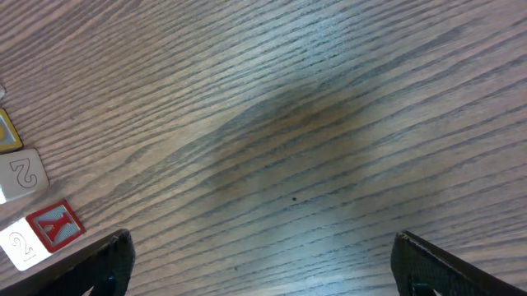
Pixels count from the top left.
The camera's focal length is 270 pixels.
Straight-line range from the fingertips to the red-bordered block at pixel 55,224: 16.7 centimetres.
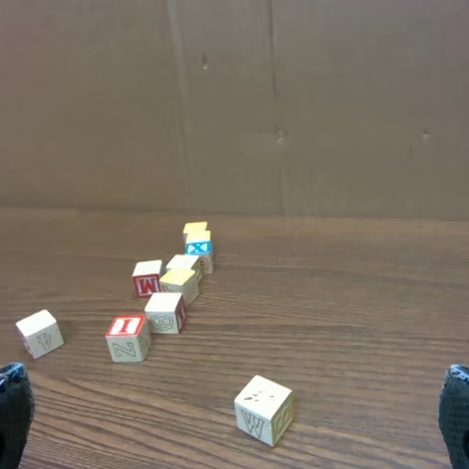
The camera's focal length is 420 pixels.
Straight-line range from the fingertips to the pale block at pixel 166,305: 32.1 centimetres.
